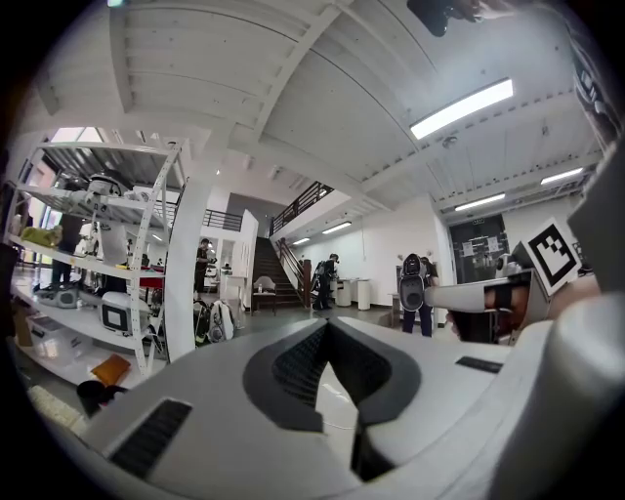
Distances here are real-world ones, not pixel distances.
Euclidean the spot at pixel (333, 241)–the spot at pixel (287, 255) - 1.59 metres
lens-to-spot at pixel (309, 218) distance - 3.88 metres
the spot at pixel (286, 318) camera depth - 2.41 metres
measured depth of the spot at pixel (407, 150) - 1.67 metres
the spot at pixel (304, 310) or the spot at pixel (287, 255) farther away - the spot at pixel (287, 255)
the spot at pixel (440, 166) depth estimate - 1.81 metres
